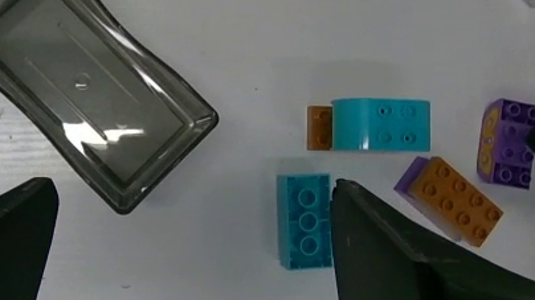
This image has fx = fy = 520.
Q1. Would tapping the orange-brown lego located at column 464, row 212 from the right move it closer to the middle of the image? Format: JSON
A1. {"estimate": "yes"}

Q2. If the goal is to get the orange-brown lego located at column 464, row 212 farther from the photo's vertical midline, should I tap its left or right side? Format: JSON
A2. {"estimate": "left"}

